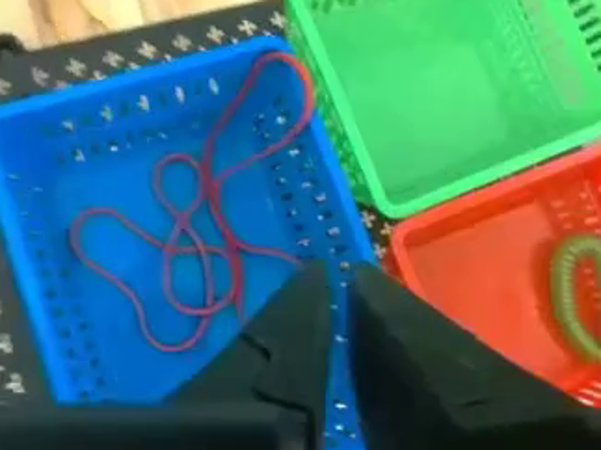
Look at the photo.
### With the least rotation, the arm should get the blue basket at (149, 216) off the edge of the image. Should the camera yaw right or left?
right

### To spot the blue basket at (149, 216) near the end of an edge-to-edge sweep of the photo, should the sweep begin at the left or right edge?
right

